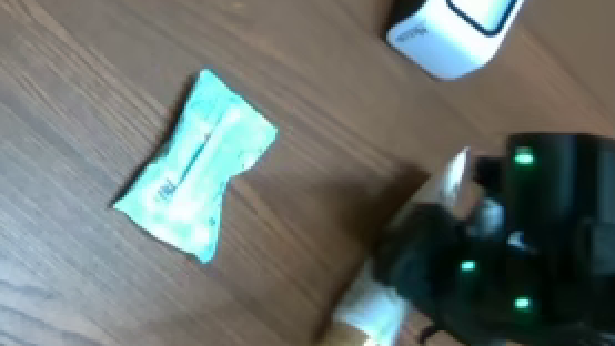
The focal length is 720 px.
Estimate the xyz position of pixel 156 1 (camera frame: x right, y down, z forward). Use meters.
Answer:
(-0.121, -0.138, 0.563)

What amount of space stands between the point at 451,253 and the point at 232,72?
221 millimetres

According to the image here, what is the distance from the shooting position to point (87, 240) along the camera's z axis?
0.502 metres

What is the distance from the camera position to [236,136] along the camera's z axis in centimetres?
58.5

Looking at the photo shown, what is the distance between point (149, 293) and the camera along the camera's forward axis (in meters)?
0.527

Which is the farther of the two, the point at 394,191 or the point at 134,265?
the point at 394,191

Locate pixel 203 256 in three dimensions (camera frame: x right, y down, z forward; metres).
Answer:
(-0.081, 0.063, 0.553)

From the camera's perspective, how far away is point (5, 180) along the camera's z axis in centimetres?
47.2

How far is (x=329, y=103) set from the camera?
65.7 cm

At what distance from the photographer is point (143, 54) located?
1.804 ft

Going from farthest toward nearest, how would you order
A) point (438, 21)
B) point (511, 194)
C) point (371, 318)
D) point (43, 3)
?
point (438, 21), point (371, 318), point (43, 3), point (511, 194)

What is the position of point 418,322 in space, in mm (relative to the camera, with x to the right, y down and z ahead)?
(93, 130, 682)

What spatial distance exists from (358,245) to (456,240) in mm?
138

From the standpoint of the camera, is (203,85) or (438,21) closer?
(203,85)

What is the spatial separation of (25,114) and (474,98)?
1.517 feet

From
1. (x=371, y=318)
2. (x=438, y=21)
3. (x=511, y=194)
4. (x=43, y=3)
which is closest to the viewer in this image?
(x=511, y=194)

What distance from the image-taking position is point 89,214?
0.506 m

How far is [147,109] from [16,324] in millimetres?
186

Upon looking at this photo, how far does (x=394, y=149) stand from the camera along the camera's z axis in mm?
695

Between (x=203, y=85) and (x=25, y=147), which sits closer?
(x=25, y=147)

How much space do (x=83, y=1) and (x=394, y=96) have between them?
31.2cm

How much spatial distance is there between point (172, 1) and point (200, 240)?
195 millimetres

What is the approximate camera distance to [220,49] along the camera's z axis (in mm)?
594
